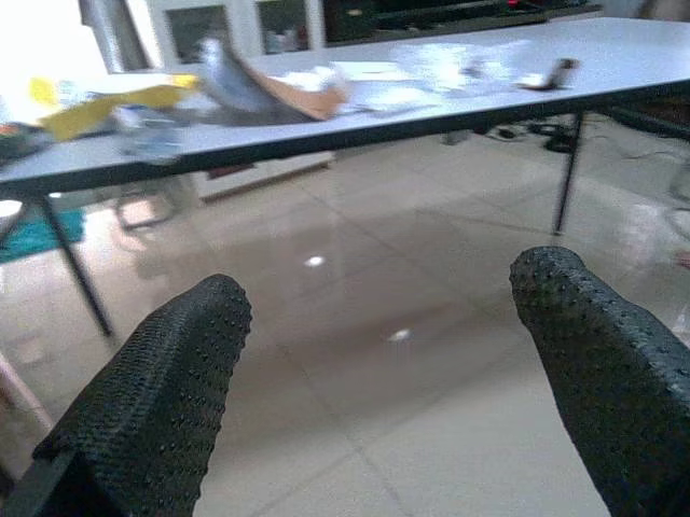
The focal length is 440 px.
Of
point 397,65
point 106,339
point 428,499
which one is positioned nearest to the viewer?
point 397,65

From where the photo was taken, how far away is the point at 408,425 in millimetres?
923

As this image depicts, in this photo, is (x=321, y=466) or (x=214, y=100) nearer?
(x=214, y=100)

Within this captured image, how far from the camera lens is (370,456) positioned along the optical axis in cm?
87.6

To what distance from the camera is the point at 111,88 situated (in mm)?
523

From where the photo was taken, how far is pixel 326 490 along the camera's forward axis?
82.8 centimetres

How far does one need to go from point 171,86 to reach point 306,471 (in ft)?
2.346

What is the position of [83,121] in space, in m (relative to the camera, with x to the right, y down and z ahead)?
(-0.302, -0.156, 0.506)

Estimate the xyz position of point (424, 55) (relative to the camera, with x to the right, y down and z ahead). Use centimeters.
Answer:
(11.0, -28.8, 63.2)

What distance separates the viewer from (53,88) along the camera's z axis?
20.51 inches

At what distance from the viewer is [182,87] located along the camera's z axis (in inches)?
20.18

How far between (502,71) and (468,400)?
66.9 centimetres

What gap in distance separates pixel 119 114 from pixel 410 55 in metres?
0.411

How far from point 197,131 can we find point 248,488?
0.671 metres

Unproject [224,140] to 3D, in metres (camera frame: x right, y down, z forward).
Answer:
(-0.130, -0.124, 0.472)

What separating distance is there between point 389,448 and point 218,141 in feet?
2.269

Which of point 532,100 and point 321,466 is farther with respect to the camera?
point 321,466

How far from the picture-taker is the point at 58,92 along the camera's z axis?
1.692ft

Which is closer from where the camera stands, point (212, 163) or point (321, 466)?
point (212, 163)

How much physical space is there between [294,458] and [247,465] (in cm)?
9.4

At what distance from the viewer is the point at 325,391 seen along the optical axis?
1.004 meters

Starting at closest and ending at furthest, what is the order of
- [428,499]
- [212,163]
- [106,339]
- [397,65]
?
[212,163], [397,65], [428,499], [106,339]

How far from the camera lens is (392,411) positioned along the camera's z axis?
3.127ft
